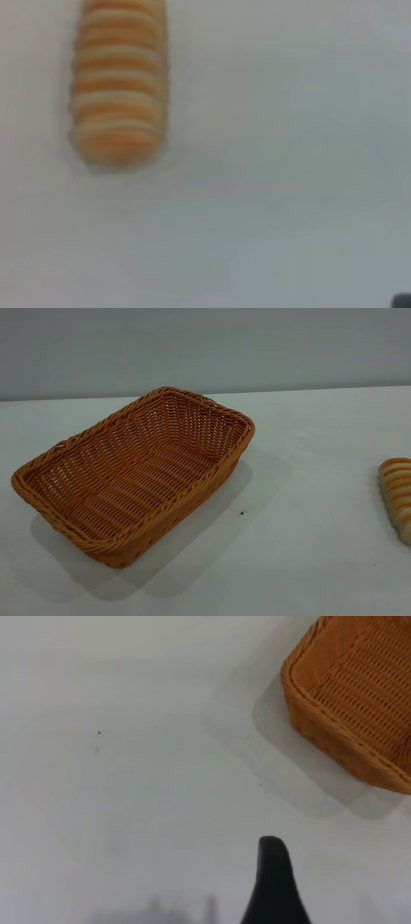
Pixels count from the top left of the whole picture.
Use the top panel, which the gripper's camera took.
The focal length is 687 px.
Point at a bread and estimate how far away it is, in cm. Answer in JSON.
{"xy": [119, 68], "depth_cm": 45.8}
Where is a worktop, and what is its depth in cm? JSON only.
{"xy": [291, 180], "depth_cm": 48.7}
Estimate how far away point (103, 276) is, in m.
0.439
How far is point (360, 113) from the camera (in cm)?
51.8
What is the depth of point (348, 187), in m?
0.490
